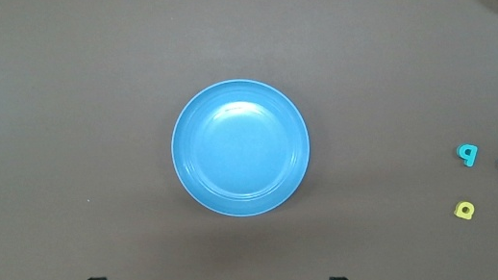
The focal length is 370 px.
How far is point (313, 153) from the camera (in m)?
0.559
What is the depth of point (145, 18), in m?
0.549
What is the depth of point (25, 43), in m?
0.558
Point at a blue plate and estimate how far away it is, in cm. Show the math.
Location: (238, 136)
Opposite edges: (172, 148), (309, 148)
Apparent size = 309 - 172 = 137 px
Real size ≈ 19.8 cm
Distance = focal length · real size / apparent size = 370 · 19.8 / 137 = 53.5 cm
